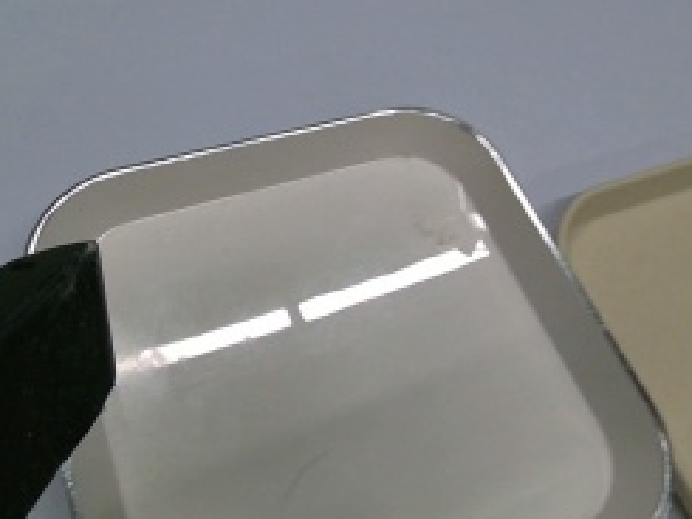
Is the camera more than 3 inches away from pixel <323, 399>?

Yes

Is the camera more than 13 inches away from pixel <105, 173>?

No

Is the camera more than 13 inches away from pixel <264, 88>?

No

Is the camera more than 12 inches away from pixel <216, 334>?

No

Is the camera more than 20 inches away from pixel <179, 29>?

No

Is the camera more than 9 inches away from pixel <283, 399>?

No

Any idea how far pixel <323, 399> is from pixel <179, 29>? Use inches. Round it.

6

